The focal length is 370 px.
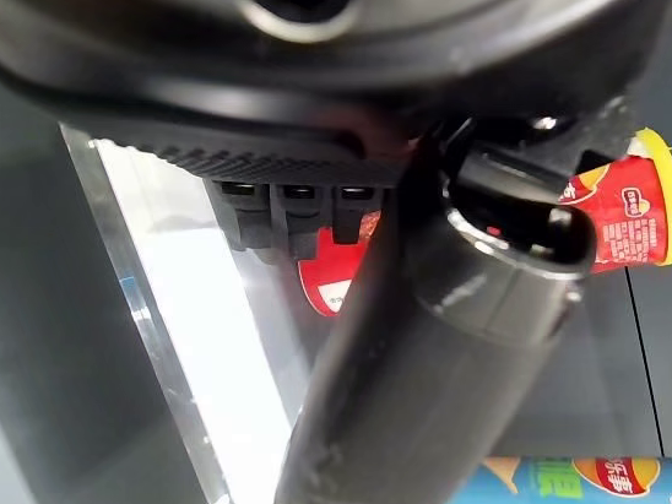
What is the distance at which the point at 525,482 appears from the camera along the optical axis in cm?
22.7

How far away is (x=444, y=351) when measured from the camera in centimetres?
7.3

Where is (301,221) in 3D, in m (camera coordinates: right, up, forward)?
(-0.012, 0.011, 0.128)

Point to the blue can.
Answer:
[588,493]

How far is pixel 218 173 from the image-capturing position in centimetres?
8.0

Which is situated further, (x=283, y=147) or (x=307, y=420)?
(x=307, y=420)

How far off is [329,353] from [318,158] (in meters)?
0.05

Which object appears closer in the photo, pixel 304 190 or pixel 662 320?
pixel 304 190

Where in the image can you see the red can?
(624,206)

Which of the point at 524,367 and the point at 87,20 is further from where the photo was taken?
the point at 524,367

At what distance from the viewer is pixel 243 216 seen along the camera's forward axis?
123 millimetres

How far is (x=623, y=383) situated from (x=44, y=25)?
1.528ft

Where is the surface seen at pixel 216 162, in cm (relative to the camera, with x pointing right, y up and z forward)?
(-2.3, 1.7, 7.2)

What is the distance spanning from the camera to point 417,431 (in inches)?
3.23

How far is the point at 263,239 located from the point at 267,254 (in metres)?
0.01

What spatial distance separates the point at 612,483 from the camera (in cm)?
20.5

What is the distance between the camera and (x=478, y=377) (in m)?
0.07

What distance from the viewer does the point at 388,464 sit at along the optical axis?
86mm
